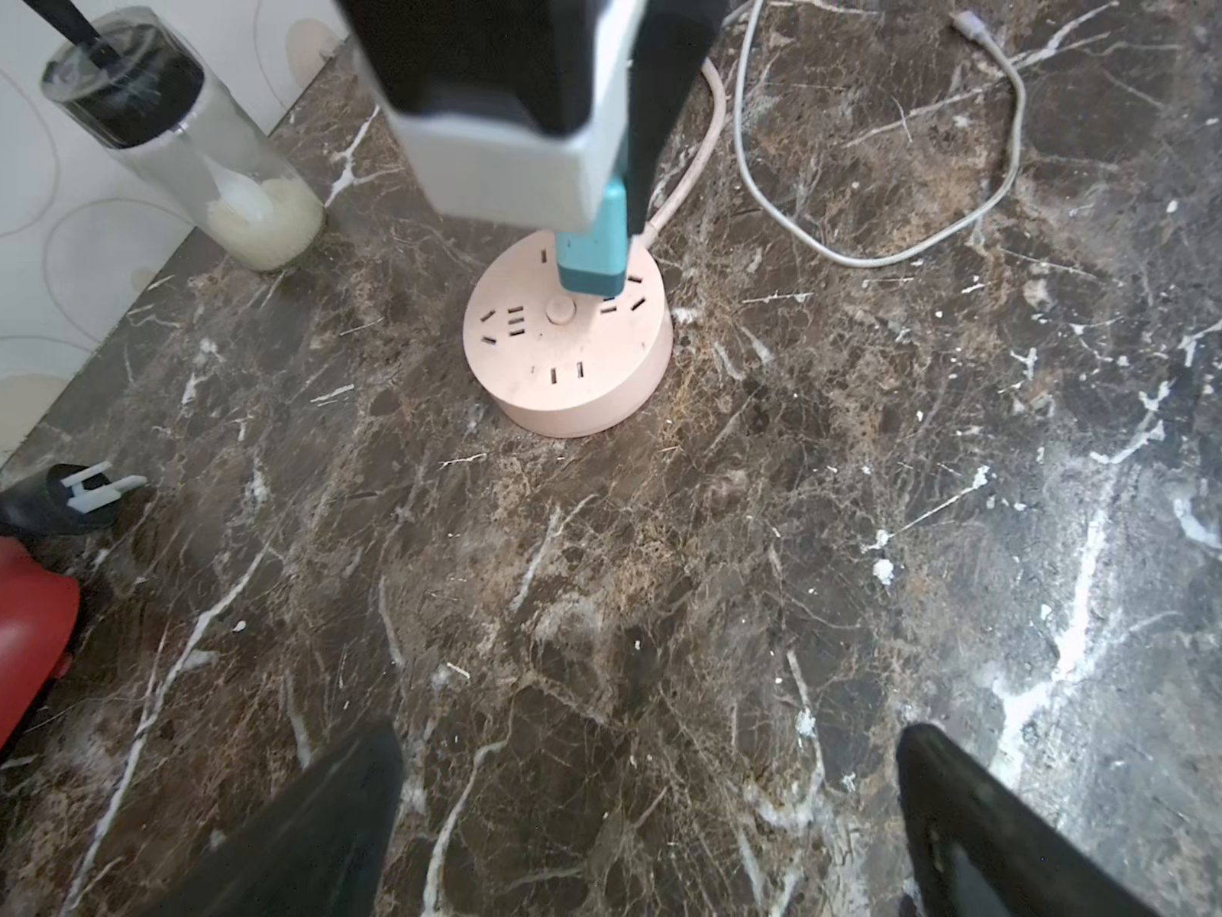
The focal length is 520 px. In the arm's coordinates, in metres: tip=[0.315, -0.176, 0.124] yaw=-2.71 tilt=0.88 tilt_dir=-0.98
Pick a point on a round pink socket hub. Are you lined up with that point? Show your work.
Round pink socket hub: pixel (567, 354)
Spot straight below the gripper: (703, 712)
Gap right in the image: about -0.053 m
Gap up in the image: about 0.141 m
Image right, in the arm's axes = (cos(yaw), sin(yaw)) = (cos(-2.71), sin(-2.71)) = (-0.908, -0.418)
Image up, in the arm's axes = (-sin(yaw), cos(yaw)) = (0.418, -0.908)
Move = gap right * image right + gap up * image up = -0.053 * (-0.908, -0.418) + 0.141 * (0.418, -0.908) = (0.107, -0.106) m
New position = tip + move = (0.315, -0.176) + (0.107, -0.106) = (0.422, -0.282) m
Distance to move = sqrt(0.107^2 + (-0.106)^2) = 0.151 m
Lined up (within 0.02 m)? 0.151 >= 0.02, so no
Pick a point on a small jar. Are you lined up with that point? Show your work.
Small jar: pixel (165, 116)
Spot straight below the gripper: (703, 712)
Gap right in the image: about -0.244 m
Gap up in the image: about 0.253 m
Image right, in the arm's axes = (cos(yaw), sin(yaw)) = (cos(-2.71), sin(-2.71)) = (-0.908, -0.418)
Image up, in the arm's axes = (-sin(yaw), cos(yaw)) = (0.418, -0.908)
Move = gap right * image right + gap up * image up = -0.244 * (-0.908, -0.418) + 0.253 * (0.418, -0.908) = (0.327, -0.128) m
New position = tip + move = (0.315, -0.176) + (0.327, -0.128) = (0.642, -0.304) m
Distance to move = sqrt(0.327^2 + (-0.128)^2) = 0.351 m
Lined up (within 0.02 m)? 0.351 >= 0.02, so no
